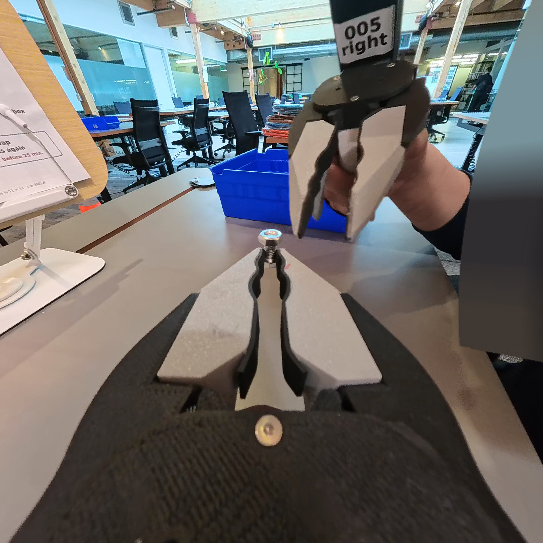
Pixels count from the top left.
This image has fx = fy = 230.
For this image, determine the depth of the white stand at (44, 273). Answer in inches.
=> 13.9in
Say the depth of the grey table at (176, 241). Answer in inches.
=> 16.9in
How far off is the blue bin at (252, 188) from whoever took this picture, in inches?
=> 17.0in
Given 10in, is the small silver bolt at (269, 252) nearer the camera than that?
=> yep
Q: distance between the white stand at (44, 273) and the small silver bolt at (269, 252), in inches?
=> 16.3in
Depth estimate for pixel (33, 199), please. Answer in inches.
=> 9.6in
Need depth of pixel (25, 230) from the camera. Answer in inches.
=> 92.5in
Which one is more distant from the lens: pixel (179, 189) or pixel (221, 237)?
=> pixel (179, 189)
